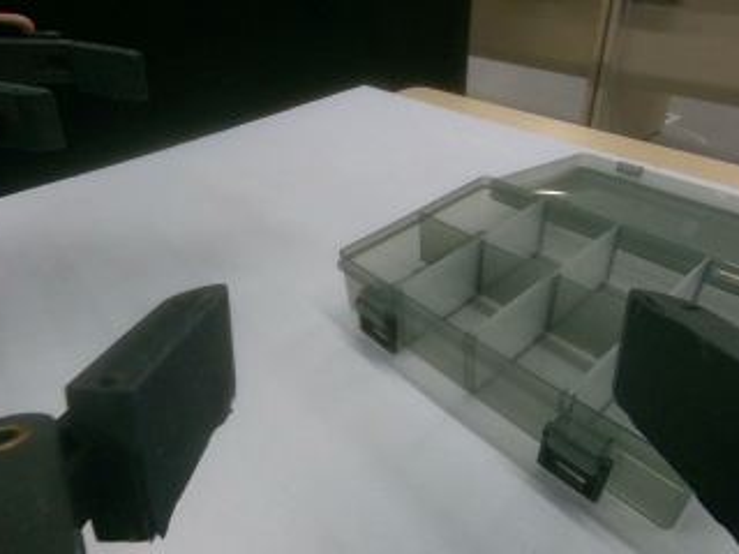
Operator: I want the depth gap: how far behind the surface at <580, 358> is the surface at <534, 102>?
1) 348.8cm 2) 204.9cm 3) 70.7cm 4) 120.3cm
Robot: 2
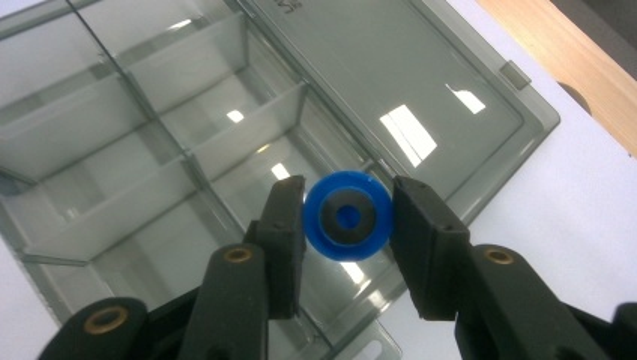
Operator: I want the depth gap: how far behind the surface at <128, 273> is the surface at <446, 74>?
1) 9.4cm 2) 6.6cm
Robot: 2
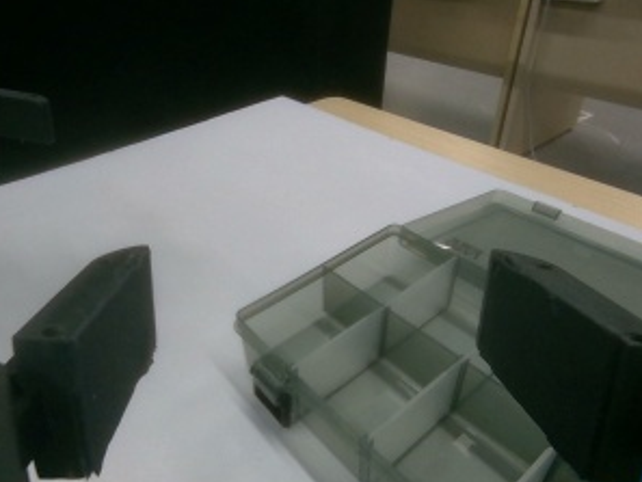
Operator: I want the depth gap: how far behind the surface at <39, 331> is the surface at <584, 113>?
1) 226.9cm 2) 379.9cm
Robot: 1
